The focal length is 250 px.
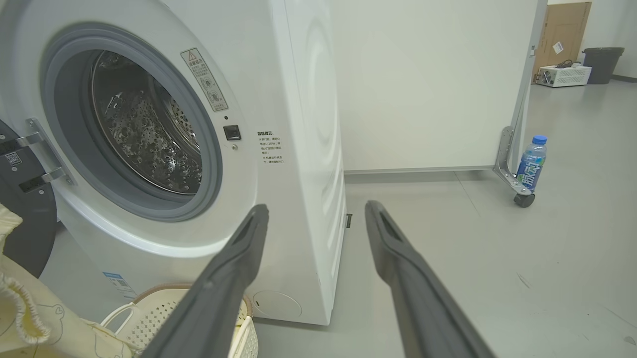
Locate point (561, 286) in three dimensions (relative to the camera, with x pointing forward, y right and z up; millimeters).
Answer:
(547, 567, -252)

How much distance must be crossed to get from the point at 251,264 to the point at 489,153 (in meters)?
1.068

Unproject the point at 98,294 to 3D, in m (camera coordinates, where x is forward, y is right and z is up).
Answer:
(0.718, -0.659, -0.349)

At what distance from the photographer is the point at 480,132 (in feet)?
2.873

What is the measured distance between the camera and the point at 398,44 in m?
0.778

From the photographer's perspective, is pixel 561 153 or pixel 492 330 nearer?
pixel 492 330

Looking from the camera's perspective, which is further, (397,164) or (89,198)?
(397,164)

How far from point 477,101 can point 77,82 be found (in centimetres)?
104.4

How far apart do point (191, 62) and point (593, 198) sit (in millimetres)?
1202

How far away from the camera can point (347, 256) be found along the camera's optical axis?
2.366 feet

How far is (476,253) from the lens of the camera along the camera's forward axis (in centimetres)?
67.0

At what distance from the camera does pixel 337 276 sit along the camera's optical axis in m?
0.656

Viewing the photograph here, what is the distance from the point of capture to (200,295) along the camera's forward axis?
2.56 inches

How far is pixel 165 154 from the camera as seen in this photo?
0.616m

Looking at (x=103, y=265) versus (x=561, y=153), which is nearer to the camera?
(x=103, y=265)

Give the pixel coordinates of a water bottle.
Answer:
[531,163]

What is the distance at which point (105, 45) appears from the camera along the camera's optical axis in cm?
31.3

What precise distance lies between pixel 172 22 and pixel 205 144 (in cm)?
15.5
